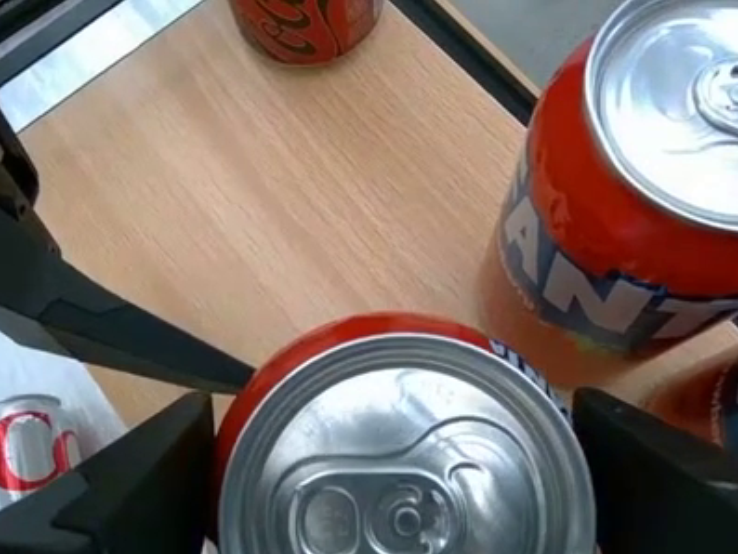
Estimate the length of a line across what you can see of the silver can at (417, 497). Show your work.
True size ≈ 5.3 cm
Edges: (222, 497), (592, 497)
Size in pixels = 592 − 222 = 370 px
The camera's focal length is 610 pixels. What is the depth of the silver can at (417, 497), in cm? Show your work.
Distance from the camera = focal length × true size ÷ size in pixels = 610 × 5.3 ÷ 370 = 8.7 cm
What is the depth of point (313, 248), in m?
0.239
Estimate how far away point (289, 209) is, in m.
0.245
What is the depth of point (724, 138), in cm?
10.3
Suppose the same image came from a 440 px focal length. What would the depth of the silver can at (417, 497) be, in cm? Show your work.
Distance from the camera = focal length × true size ÷ size in pixels = 440 × 5.3 ÷ 370 = 6.3 cm
